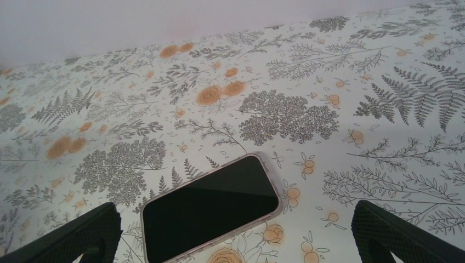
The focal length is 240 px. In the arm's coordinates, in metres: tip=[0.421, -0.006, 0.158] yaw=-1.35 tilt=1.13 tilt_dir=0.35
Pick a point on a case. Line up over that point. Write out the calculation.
Case: at (259, 221)
Spot straight below the gripper: below the picture
Gap right in the picture ~ -0.018 m
Gap up in the picture ~ 0.042 m
Picture right, in the arm's axes = (cos(yaw), sin(yaw)) = (cos(-1.35), sin(-1.35)) = (0.219, -0.976)
Picture up, in the arm's axes = (-sin(yaw), cos(yaw)) = (0.976, 0.219)
Move = gap right * picture right + gap up * picture up = -0.018 * (0.219, -0.976) + 0.042 * (0.976, 0.219) = (0.037, 0.027) m
New position = tip + move = (0.421, -0.006) + (0.037, 0.027) = (0.458, 0.021) m
Distance to move = sqrt(0.037**2 + 0.027**2) = 0.046 m
Lined up before the move (within 0.02 m)? 0.046 >= 0.02, so no
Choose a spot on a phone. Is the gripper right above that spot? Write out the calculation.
Phone: at (228, 201)
Spot straight below the gripper: below the picture
Gap right in the picture ~ -0.048 m
Gap up in the picture ~ 0.064 m
Picture right, in the arm's axes = (cos(yaw), sin(yaw)) = (cos(-1.35), sin(-1.35)) = (0.219, -0.976)
Picture up, in the arm's axes = (-sin(yaw), cos(yaw)) = (0.976, 0.219)
Move = gap right * picture right + gap up * picture up = -0.048 * (0.219, -0.976) + 0.064 * (0.976, 0.219) = (0.052, 0.061) m
New position = tip + move = (0.421, -0.006) + (0.052, 0.061) = (0.473, 0.055) m
Distance to move = sqrt(0.052**2 + 0.061**2) = 0.080 m
Lined up (within 0.02 m)? 0.080 >= 0.02, so no
